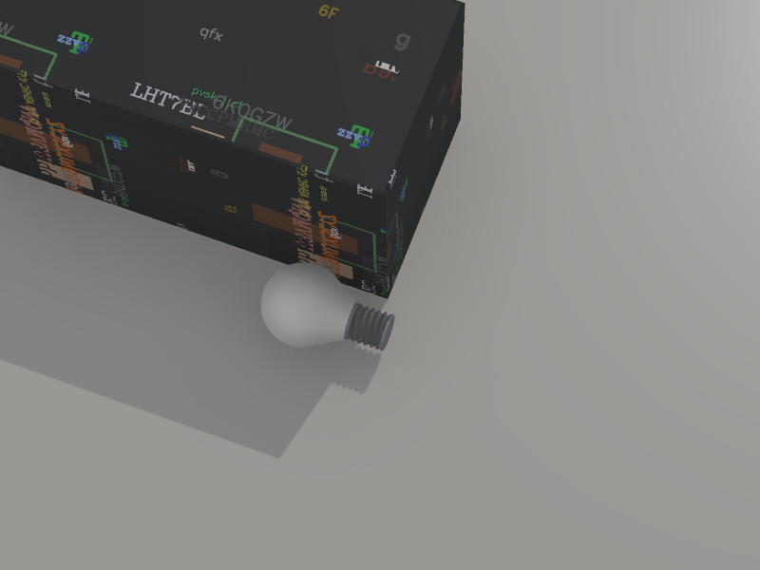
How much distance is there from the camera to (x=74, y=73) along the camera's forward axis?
0.73m

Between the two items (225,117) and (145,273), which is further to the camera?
(145,273)

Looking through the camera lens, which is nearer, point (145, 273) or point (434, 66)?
point (434, 66)

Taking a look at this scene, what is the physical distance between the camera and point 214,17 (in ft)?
2.41

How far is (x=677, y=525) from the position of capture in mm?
758

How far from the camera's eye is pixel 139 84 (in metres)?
0.73

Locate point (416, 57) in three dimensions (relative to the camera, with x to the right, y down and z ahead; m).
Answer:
(0.010, -0.065, 0.730)

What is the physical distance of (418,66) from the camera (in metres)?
0.73

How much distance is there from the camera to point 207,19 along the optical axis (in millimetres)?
736

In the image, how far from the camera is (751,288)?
2.579ft

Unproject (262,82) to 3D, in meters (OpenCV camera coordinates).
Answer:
(-0.033, -0.057, 0.728)

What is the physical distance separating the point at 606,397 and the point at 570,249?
49 millimetres

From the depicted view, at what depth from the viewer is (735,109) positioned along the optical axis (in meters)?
0.81

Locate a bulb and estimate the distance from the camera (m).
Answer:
(319, 310), 0.760 m

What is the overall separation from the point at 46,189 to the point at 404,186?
0.13 meters

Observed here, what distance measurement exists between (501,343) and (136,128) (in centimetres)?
13.1

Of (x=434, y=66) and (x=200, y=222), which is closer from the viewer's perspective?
(x=434, y=66)

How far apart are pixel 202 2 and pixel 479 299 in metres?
0.13
